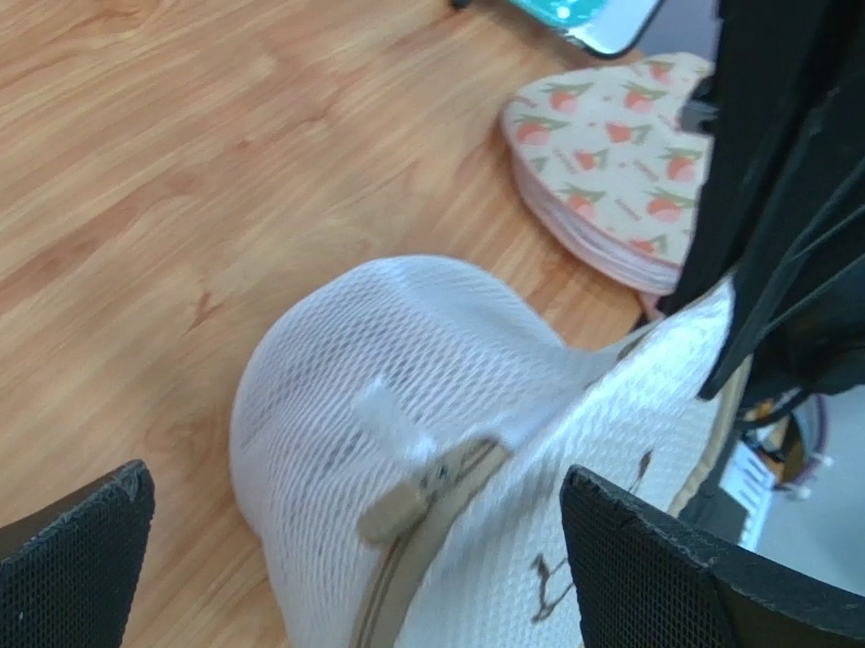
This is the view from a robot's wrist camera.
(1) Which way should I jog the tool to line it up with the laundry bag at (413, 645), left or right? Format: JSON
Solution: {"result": "right"}
